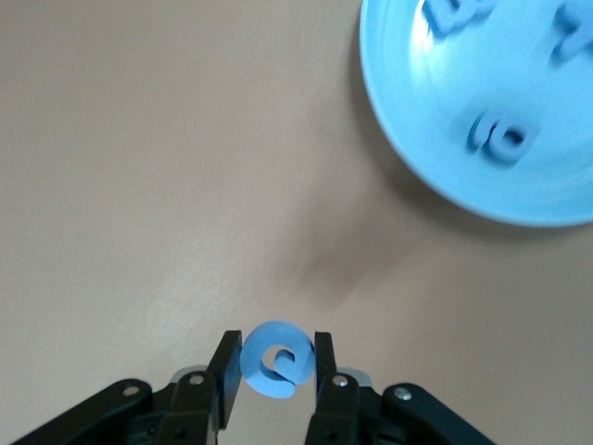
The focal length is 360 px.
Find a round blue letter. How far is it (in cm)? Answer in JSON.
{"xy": [276, 360], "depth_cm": 15.0}
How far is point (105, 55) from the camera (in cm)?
21.7
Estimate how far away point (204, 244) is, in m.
0.226
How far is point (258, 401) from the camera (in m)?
0.235
